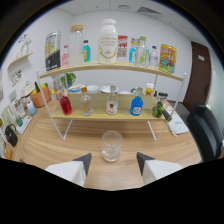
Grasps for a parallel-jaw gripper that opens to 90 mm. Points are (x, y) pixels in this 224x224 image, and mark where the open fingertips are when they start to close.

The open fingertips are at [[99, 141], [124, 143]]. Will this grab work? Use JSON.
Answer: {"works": true}

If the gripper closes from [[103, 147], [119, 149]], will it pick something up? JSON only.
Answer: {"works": false, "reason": "too_narrow"}

